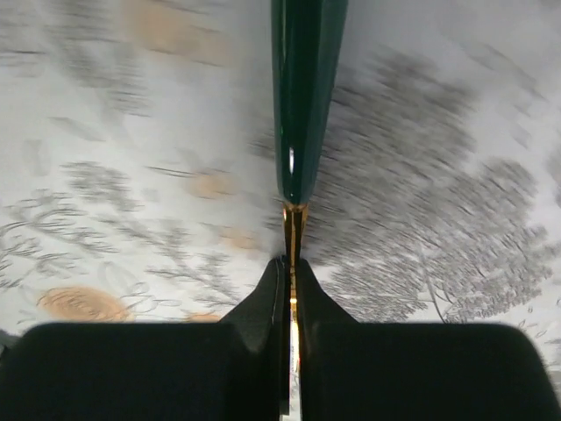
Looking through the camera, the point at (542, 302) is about 17 cm away.
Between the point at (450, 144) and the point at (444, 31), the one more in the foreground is the point at (444, 31).
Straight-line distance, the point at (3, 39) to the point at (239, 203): 7 cm.
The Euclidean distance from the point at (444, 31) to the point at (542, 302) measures 15 cm.
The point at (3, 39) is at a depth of 8 cm.
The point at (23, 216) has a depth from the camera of 13 cm.
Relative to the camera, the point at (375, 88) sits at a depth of 9 cm.
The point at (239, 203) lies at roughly 12 cm from the camera.
